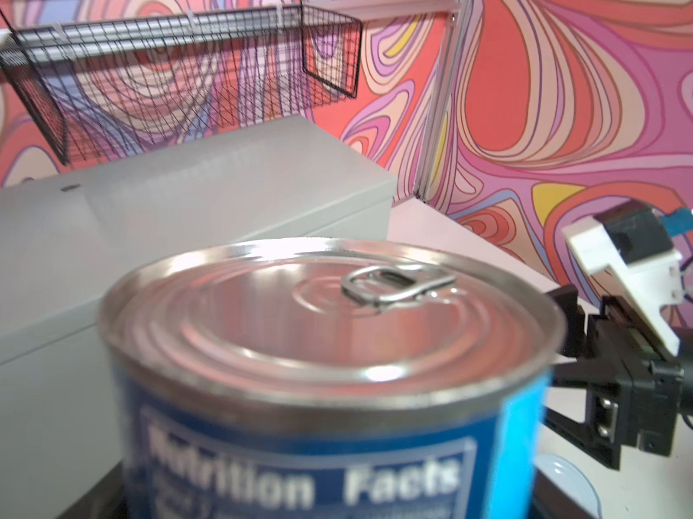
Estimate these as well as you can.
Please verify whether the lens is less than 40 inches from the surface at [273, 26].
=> yes
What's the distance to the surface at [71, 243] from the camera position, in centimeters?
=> 21.2
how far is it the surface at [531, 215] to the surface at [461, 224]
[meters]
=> 0.199
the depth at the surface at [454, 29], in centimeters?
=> 68.0
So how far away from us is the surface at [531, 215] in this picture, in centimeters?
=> 72.9
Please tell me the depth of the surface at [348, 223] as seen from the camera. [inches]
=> 11.0
